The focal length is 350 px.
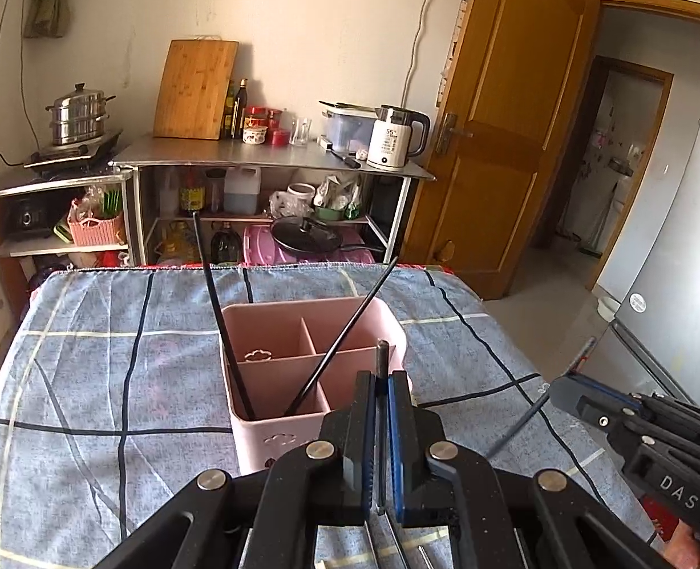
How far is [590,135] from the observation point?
2.533 meters

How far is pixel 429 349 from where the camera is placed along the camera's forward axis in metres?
0.481

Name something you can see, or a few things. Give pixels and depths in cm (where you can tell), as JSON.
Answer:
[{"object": "blue plaid tablecloth", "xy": [102, 403], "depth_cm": 30.2}, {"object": "pink divided utensil holder", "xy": [272, 340], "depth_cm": 30.5}, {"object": "steel shelf", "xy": [272, 158], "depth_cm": 117.5}, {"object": "black chopstick", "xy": [381, 354]}]

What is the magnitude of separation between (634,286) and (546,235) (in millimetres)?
2510

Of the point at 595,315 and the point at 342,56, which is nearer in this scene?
the point at 342,56

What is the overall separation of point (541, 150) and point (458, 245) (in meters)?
0.665

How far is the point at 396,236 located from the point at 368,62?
2.742ft

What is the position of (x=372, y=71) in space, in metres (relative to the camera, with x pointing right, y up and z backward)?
(0.084, 0.993, -1.415)

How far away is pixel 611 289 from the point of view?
226.8 cm

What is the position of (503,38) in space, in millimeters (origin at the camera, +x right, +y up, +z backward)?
(615, 1047, -1105)

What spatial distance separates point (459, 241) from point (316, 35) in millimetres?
1207

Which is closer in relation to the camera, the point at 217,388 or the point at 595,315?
the point at 217,388

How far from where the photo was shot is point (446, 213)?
155.7 cm

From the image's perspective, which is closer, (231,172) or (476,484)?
(476,484)

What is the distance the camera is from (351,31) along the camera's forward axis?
128.0 centimetres

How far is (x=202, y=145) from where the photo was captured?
3.990 ft

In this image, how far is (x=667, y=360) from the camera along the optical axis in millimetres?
631

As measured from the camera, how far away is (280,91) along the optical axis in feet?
4.482
